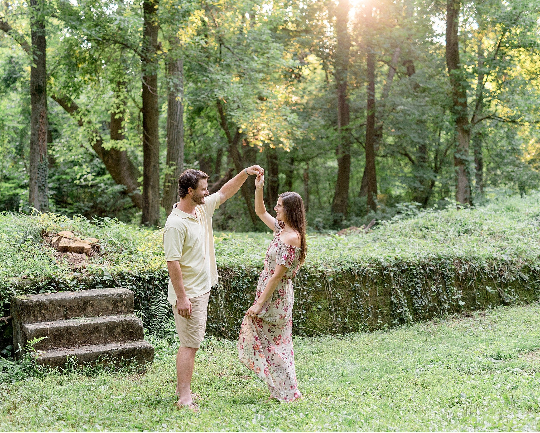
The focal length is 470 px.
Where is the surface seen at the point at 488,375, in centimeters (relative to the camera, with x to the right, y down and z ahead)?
(221, 160, 474)

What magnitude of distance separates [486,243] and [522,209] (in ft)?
15.6

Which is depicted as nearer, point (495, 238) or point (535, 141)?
point (495, 238)

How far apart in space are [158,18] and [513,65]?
45.0 ft

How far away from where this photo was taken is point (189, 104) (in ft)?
45.5

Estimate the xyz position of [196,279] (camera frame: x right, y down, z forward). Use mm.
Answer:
(-627, 534, 4000)

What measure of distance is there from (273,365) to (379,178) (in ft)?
74.2

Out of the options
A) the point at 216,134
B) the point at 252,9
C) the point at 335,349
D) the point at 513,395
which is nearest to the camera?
the point at 513,395

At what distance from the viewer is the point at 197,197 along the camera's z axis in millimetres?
4000

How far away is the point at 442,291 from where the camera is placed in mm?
7715

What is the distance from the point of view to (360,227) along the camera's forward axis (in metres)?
17.3

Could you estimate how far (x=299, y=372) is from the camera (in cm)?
508

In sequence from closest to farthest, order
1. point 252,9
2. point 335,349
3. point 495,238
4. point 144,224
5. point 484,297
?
point 335,349, point 484,297, point 495,238, point 144,224, point 252,9

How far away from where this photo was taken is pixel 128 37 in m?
11.1

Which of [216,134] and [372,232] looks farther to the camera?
[216,134]

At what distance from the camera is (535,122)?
17.7 meters

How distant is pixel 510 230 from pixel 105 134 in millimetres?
14947

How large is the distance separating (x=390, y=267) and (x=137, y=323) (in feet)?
13.2

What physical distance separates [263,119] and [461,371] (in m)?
10.4

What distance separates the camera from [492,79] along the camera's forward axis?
57.9 ft

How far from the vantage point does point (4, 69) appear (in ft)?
51.8

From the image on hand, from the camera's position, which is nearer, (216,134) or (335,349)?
(335,349)

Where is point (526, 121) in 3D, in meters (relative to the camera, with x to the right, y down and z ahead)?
(9.62, -3.55, 17.56)
